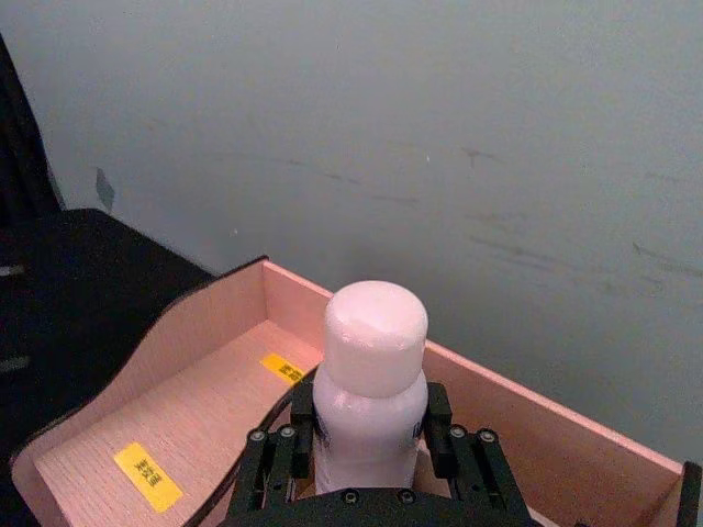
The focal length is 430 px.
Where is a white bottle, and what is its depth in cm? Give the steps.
Position in the image: (369, 392)
Endpoints: (314, 387), (426, 387)
Size in pixels = 426 - 314 = 112 px
Real size ≈ 3.8 cm
Depth = focal length × real size / size in pixels = 430 × 3.8 / 112 = 14.6 cm
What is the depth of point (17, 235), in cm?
65.1
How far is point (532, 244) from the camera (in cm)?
28.5
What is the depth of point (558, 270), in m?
0.28
